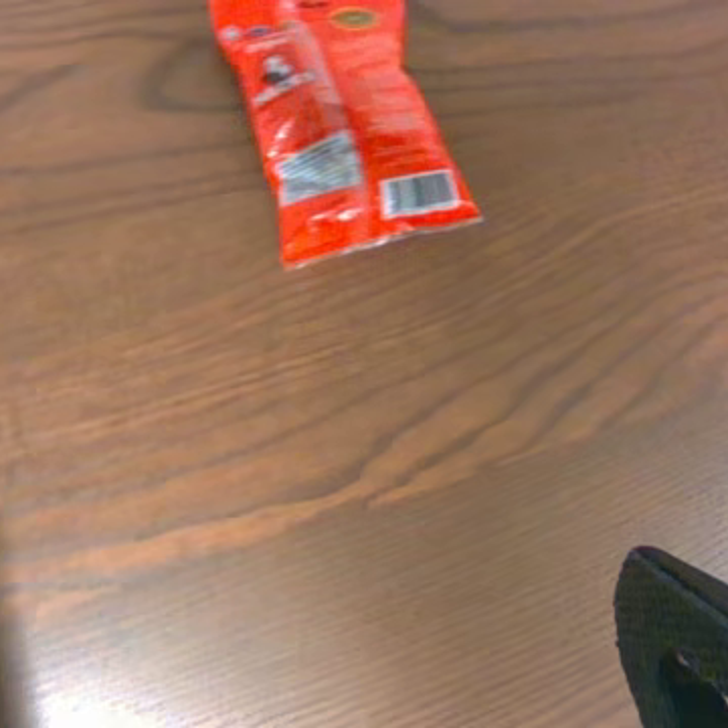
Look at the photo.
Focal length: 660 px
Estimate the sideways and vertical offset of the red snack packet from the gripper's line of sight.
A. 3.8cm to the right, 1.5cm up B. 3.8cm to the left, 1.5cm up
A. 3.8cm to the right, 1.5cm up
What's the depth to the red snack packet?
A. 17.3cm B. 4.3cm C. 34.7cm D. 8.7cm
C. 34.7cm
